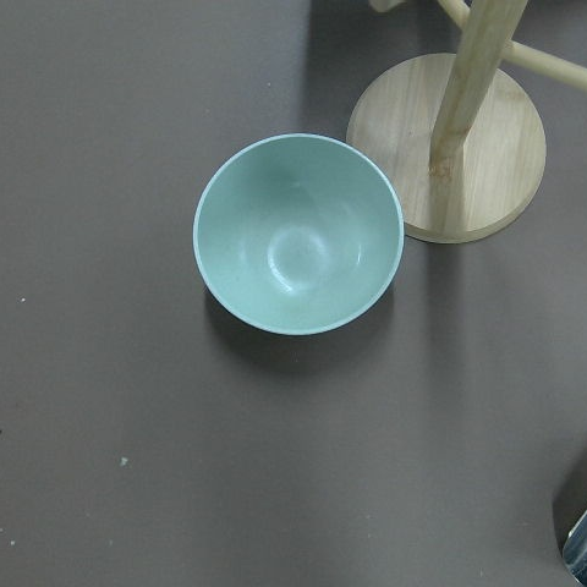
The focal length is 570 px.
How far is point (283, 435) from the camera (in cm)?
39.1
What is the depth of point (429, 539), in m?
0.378
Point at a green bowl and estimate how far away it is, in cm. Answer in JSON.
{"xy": [297, 223], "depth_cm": 41.2}
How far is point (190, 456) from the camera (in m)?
0.388
